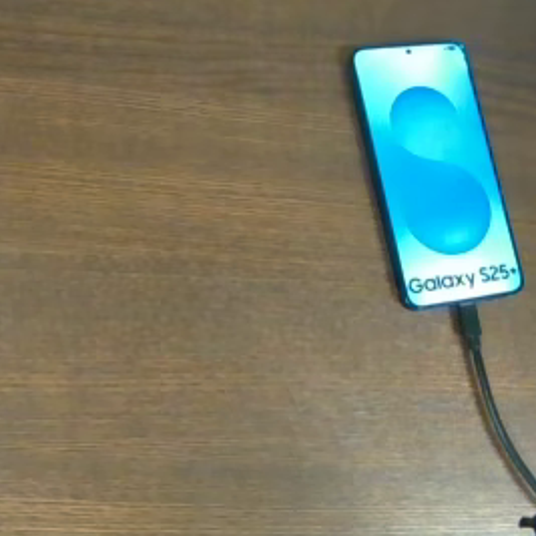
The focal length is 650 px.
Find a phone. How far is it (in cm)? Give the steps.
Location: (454, 251)
Opposite edges: (402, 44), (465, 300)
Size in pixels = √((465 - 402)² + (300 - 44)²) = 264 px
Actual size ≈ 15.6 cm
Distance = focal length · actual size / size in pixels = 650 · 15.6 / 264 = 38.4 cm
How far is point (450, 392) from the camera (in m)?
0.362
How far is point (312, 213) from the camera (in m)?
0.363
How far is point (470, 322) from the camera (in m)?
0.370
